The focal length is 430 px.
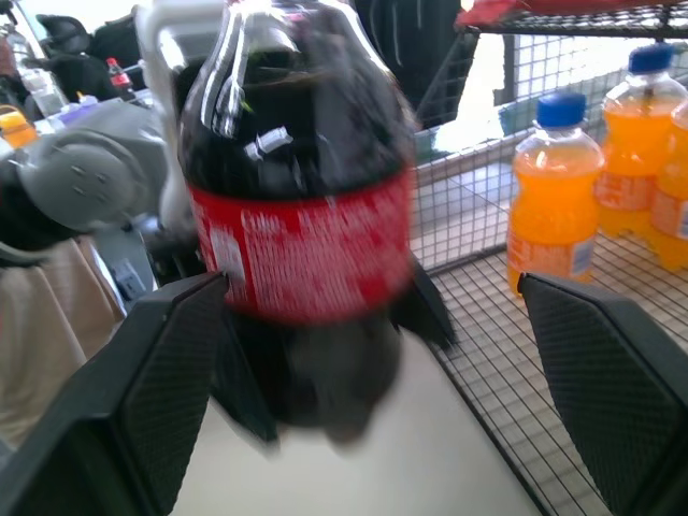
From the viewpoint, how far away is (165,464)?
0.066 m

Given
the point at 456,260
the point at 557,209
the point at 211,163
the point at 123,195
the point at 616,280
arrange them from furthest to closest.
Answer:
the point at 456,260
the point at 616,280
the point at 557,209
the point at 123,195
the point at 211,163

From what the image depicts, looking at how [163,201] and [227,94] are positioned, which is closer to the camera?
[227,94]

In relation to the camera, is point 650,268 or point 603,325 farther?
point 650,268

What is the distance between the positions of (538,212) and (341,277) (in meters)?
0.239

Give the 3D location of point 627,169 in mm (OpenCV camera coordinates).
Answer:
(238, -74, 347)

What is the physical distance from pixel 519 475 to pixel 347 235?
8.09 inches

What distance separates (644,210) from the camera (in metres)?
0.353

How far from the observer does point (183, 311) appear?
0.074 meters

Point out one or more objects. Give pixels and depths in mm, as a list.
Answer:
- bottle (302, 215): 94 mm

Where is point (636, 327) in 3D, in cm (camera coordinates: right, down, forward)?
(4.8, 1.1, 6.8)

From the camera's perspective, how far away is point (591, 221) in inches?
11.34

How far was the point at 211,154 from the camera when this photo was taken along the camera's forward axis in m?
0.097

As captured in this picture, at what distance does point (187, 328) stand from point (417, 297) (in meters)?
0.080

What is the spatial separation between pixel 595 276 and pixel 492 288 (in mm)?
81

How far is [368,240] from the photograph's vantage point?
101 millimetres

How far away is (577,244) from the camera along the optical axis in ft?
0.960

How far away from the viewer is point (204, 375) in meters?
0.082
